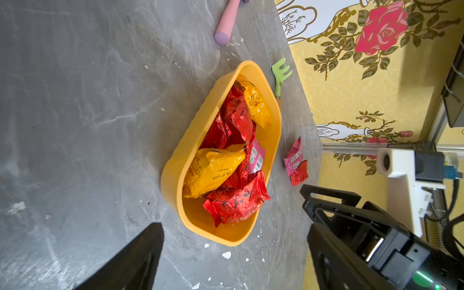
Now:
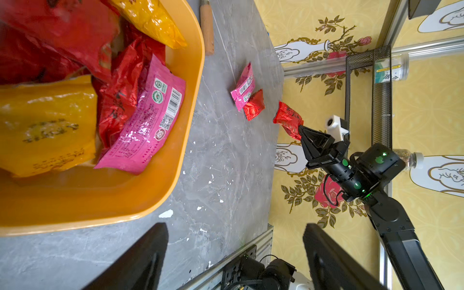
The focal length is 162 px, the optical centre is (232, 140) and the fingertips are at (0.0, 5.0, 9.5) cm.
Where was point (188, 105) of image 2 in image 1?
[266, 168]
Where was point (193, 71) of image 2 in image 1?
[272, 144]
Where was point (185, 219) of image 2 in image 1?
[237, 266]
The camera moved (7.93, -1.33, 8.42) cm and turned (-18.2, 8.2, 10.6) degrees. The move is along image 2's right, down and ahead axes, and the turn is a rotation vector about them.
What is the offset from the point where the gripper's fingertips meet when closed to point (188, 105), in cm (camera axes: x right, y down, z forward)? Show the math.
In image 1: (266, 168)
Lens distortion: small
Without the rotation = (266, 168) rotated by (18.2, -8.2, -10.6) degrees = (242, 112)
Shift in x = 242 - 188 = 54 px
Pixels from centre = 242 - 232 = 10 px
Depth = (focal length × move right - pixels from centre × move ahead) / shift = (162 × 7.93 - 10 × 8.42) / 54 = (1284.66 - 84.2) / 54 = 1200.46 / 54 = 22.2 cm
Right of the camera ≈ -6.1 cm
Down from the camera ≈ -4.6 cm
Offset = (right, down, depth) - fingertips = (-6.1, -4.6, 22.2) - (0.0, 5.0, 9.5) = (-6.1, -9.6, 12.7) cm
Between the fingers? no
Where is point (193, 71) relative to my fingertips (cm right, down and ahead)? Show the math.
In image 1: (272, 144)
Lens distortion: small
Without the rotation = (272, 144) rotated by (18.2, -8.2, -10.6) degrees = (245, 86)
Shift in x = 245 - 193 = 52 px
Pixels from centre = 245 - 232 = 13 px
Depth = (focal length × move right - pixels from centre × move ahead) / shift = (162 × 7.93 - 13 × 8.42) / 52 = (1284.66 - 109.46) / 52 = 1175.2 / 52 = 22.6 cm
Right of the camera ≈ -5.5 cm
Down from the camera ≈ -9.0 cm
Offset = (right, down, depth) - fingertips = (-5.5, -9.0, 22.6) - (0.0, 5.0, 9.5) = (-5.5, -14.0, 13.1) cm
Between the fingers? no
